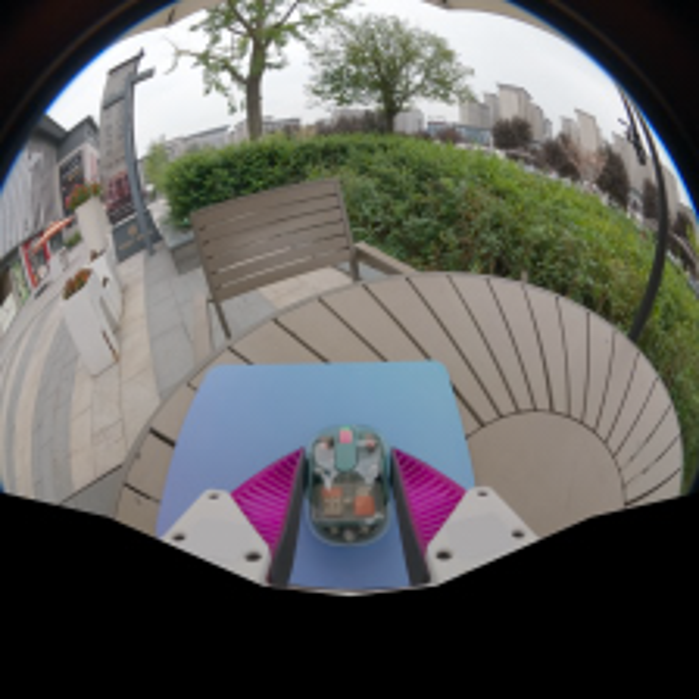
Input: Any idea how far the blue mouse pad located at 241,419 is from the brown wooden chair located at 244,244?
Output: 64.5 cm
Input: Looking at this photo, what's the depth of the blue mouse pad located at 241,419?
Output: 23.9 cm
